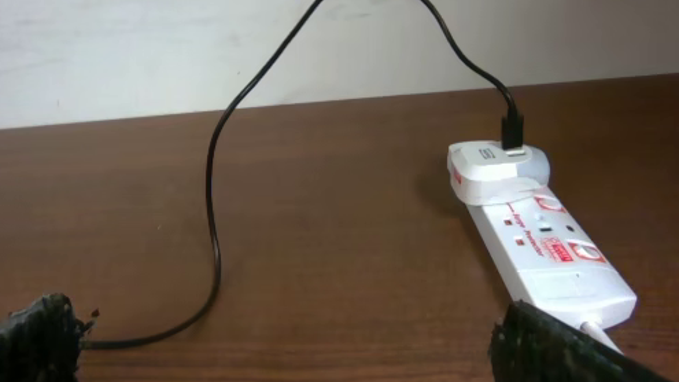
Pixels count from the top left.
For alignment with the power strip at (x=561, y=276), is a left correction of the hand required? No
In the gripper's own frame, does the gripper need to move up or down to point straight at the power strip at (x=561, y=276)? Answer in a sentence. For pointing at the power strip at (x=561, y=276), the required vertical shift in the gripper's frame is down.
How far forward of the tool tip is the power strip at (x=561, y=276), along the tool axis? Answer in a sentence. The axial distance from the jaws to the power strip at (x=561, y=276) is 5.9 inches.
